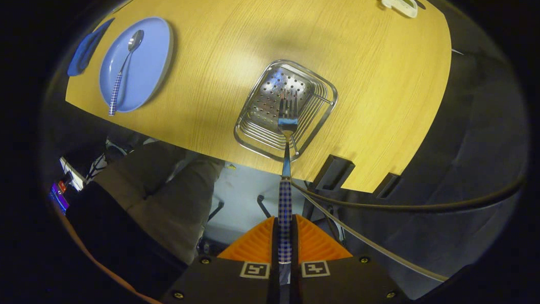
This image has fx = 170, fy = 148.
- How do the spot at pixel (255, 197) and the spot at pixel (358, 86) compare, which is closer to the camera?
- The spot at pixel (358, 86)
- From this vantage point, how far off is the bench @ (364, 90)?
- Approximately 22.6 centimetres
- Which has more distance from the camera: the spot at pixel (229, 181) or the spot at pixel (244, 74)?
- The spot at pixel (229, 181)
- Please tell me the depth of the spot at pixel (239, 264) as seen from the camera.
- Approximately 6.3 centimetres
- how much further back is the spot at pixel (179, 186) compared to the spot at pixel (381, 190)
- Approximately 12.2 centimetres
